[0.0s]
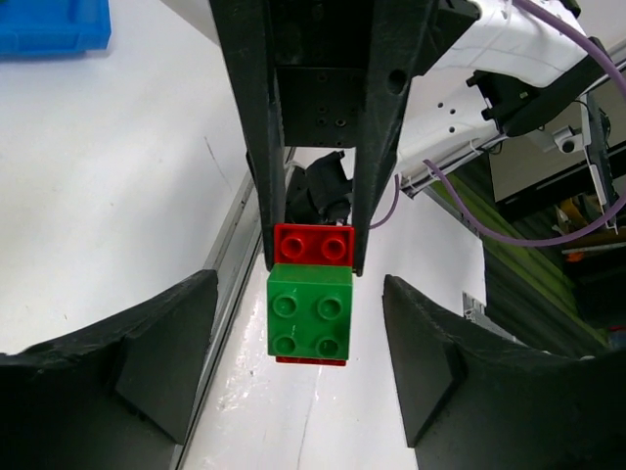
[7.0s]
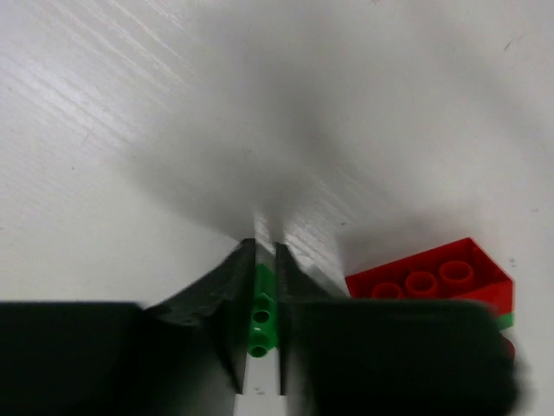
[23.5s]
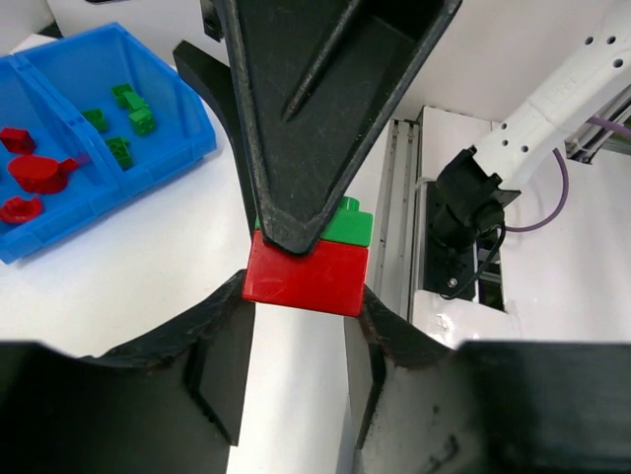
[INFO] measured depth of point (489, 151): 43.4 cm
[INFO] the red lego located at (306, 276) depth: 10.5 cm
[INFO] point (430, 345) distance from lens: 8.1 cm
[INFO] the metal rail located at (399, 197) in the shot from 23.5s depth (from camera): 62.5 cm
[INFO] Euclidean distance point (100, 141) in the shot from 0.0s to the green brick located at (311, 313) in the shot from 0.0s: 47.7 cm
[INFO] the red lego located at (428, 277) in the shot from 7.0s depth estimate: 15.1 cm
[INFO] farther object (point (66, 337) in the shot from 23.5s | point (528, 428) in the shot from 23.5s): point (66, 337) in the shot from 23.5s
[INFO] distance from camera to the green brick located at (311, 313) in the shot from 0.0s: 14.2 cm
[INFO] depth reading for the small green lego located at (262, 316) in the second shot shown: 15.4 cm
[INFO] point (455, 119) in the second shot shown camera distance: 13.4 cm
